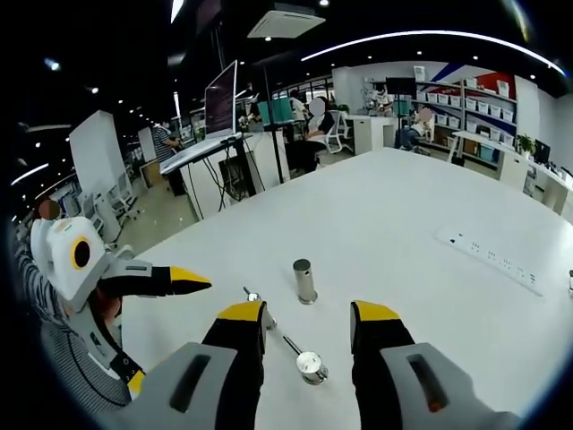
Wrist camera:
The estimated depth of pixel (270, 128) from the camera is 1.6 metres.
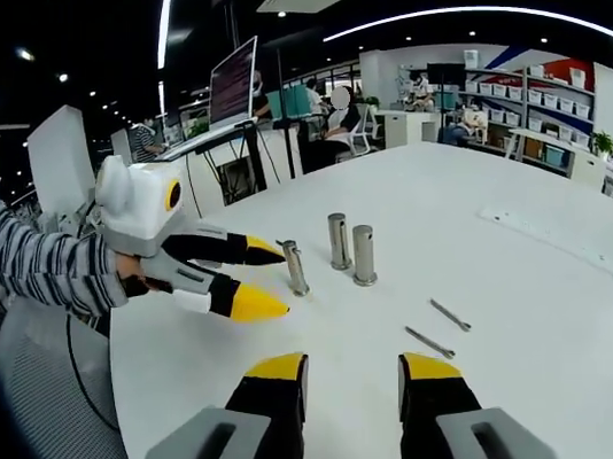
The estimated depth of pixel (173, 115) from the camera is 3.7 metres.
